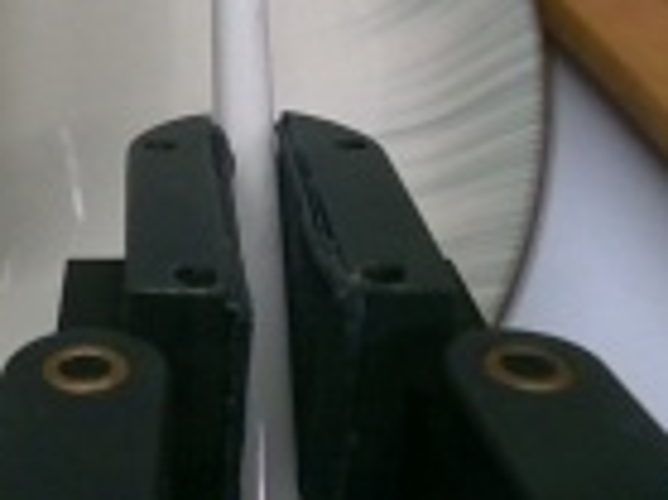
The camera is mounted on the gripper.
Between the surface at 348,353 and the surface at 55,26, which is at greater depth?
The surface at 55,26
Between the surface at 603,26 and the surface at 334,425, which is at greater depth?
The surface at 603,26
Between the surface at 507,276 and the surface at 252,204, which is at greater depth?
The surface at 507,276
